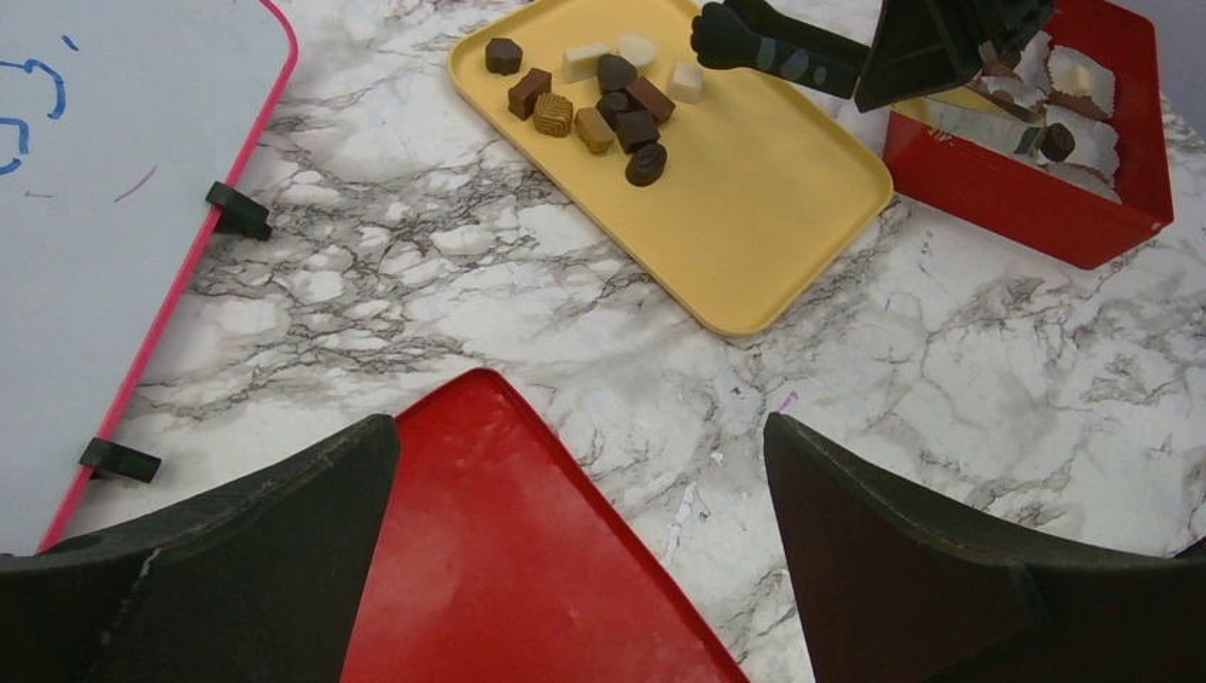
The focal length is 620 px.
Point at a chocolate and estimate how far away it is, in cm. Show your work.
Location: (534, 84)
Edges: (512, 113), (544, 71)
Apparent size = √((544 − 512)² + (113 − 71)²) = 53 px
Real size ≈ 3.8 cm
Distance from the camera = focal length × real size / apparent size = 620 × 3.8 / 53 = 44.5 cm
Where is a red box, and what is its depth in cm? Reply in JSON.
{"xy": [952, 174], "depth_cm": 46.4}
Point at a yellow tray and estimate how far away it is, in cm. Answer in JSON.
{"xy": [772, 191], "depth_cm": 46.7}
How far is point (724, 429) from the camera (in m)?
0.39
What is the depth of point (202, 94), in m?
0.35
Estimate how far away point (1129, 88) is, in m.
0.55
